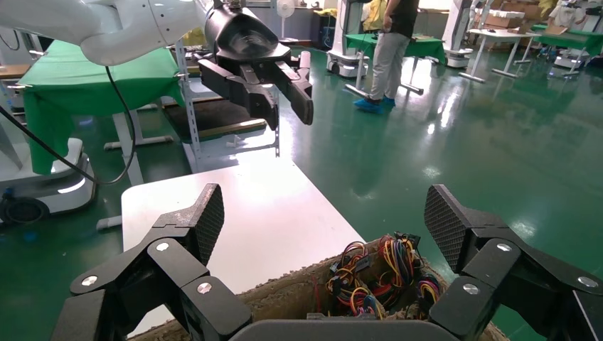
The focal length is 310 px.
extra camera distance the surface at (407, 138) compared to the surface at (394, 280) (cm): 220
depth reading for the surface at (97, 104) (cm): 125
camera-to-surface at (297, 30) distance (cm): 484
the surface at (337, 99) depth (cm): 335
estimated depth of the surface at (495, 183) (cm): 211
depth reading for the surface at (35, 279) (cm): 134
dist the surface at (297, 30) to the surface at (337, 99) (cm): 213
